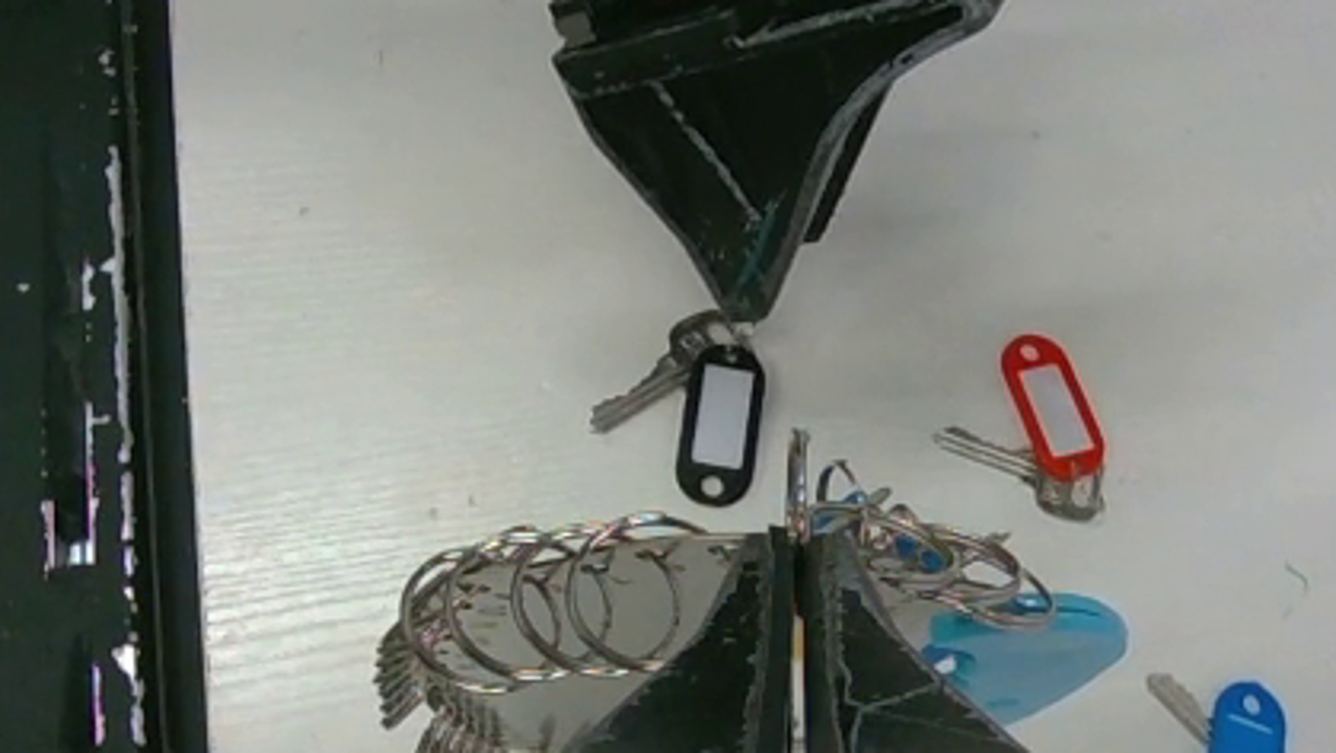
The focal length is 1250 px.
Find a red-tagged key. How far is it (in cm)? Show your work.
Pixel: (1063, 429)
Endpoints: (1025, 335), (1082, 477)
Size in pixels = sqrt((1082 - 1025)**2 + (477 - 335)**2) = 153 px
Actual size ~ 4.8 cm
Distance from the camera = focal length * actual size / size in pixels = 1250 * 4.8 / 153 = 39.2 cm
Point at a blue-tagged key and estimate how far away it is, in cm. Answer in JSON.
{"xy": [1248, 722], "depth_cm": 34.9}
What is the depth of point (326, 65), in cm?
37.5
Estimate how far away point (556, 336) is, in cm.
35.7
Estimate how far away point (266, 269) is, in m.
0.346
